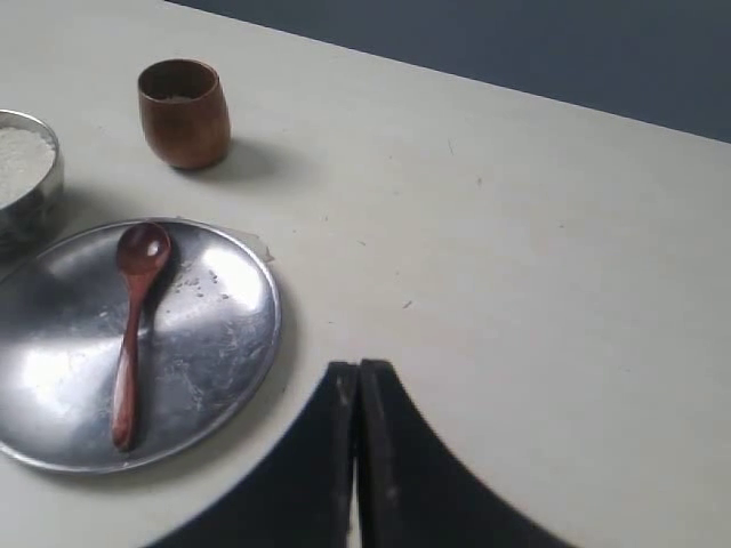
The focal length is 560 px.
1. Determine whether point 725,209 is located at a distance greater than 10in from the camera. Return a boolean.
True
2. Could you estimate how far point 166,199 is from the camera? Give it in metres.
Roughly 0.485m.
